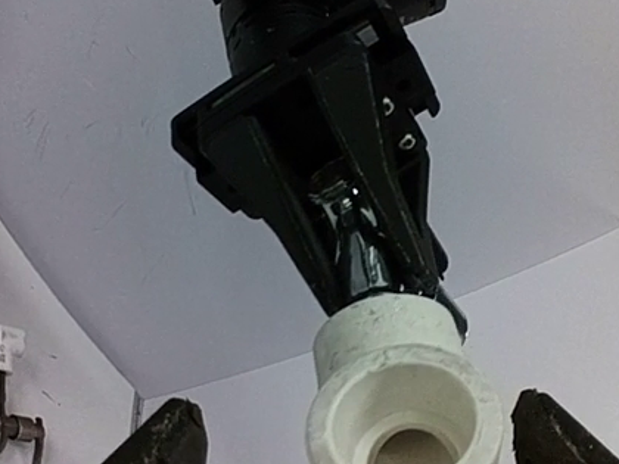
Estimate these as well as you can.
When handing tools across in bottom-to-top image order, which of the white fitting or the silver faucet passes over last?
the silver faucet

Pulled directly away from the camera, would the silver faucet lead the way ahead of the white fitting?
yes

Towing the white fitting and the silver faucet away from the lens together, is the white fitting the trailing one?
yes

